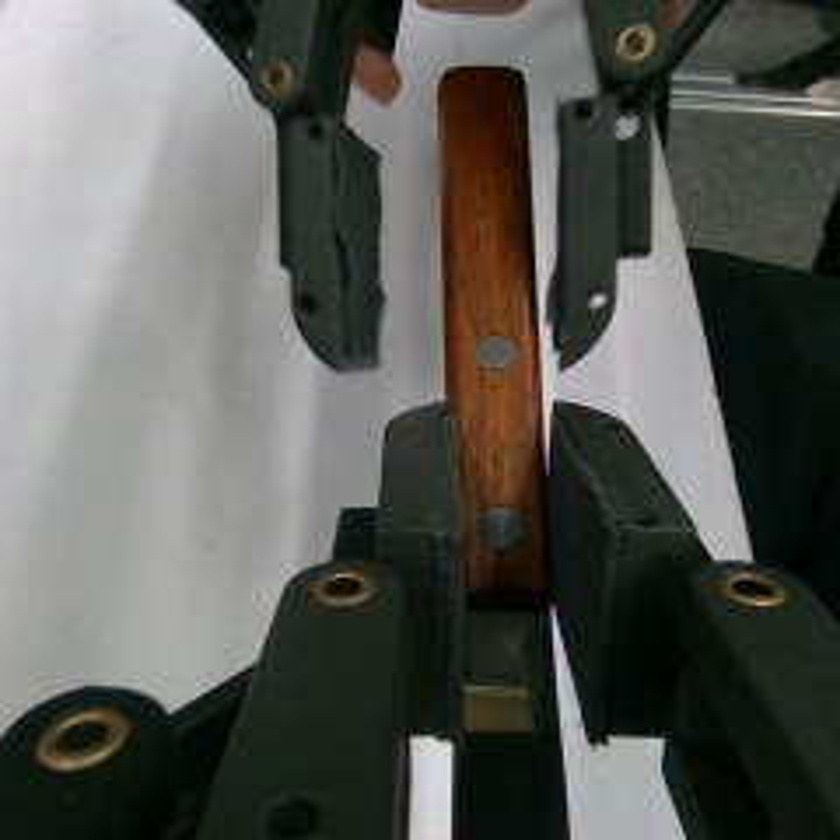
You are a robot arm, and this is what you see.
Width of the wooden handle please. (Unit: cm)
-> 1.2 centimetres
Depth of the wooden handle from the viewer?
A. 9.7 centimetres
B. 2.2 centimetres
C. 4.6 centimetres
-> A.
